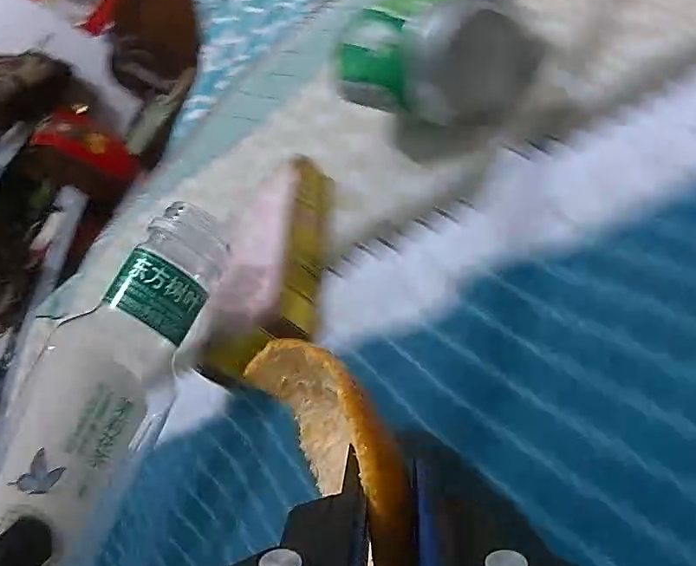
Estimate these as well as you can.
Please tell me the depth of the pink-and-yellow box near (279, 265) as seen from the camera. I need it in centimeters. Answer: around 23.8 cm
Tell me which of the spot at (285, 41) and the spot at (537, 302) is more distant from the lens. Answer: the spot at (285, 41)
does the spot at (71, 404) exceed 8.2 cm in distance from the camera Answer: yes
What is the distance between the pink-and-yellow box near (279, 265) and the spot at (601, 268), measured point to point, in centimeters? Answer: around 13.9 cm
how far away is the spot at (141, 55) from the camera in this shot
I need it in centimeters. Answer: around 202.4 cm
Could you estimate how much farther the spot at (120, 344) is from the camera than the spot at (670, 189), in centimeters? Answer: around 5.0 cm
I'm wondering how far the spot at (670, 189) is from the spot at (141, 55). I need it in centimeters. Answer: around 232.7 cm
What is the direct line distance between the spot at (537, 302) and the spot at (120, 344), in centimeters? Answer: around 15.5 cm
